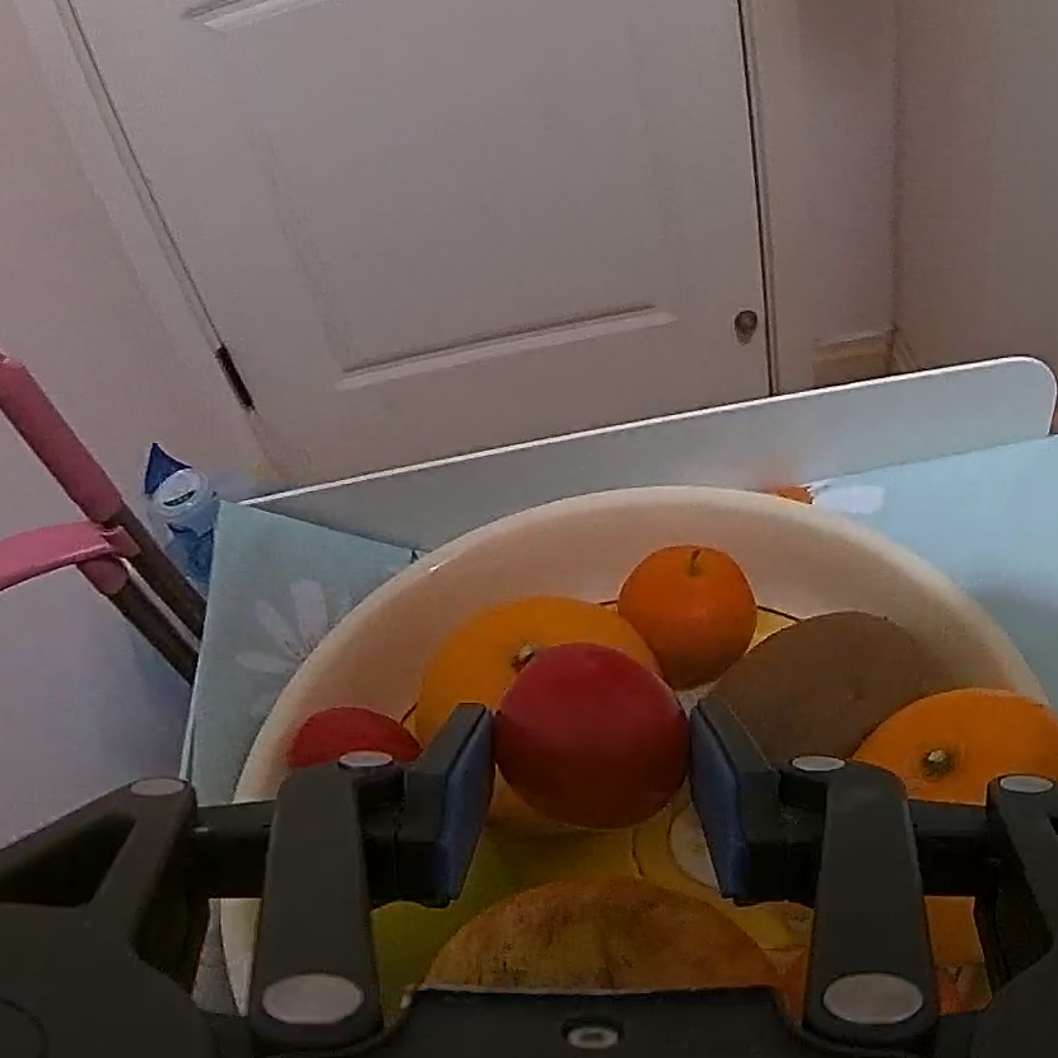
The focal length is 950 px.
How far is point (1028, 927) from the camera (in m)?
0.074
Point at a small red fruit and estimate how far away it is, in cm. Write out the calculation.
Location: (588, 737)
Edge pixels: (592, 644), (592, 828)
Size in pixels = 828 - 644 = 184 px
Real size ≈ 3.0 cm
Distance from the camera = focal length × real size / size in pixels = 950 × 3.0 / 184 = 15.5 cm
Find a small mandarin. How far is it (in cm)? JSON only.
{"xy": [688, 604], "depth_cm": 24.7}
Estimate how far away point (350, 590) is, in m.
0.291
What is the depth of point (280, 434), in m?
1.413
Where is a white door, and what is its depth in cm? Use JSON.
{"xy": [413, 9], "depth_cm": 97.2}
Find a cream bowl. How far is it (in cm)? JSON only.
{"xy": [909, 574], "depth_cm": 24.3}
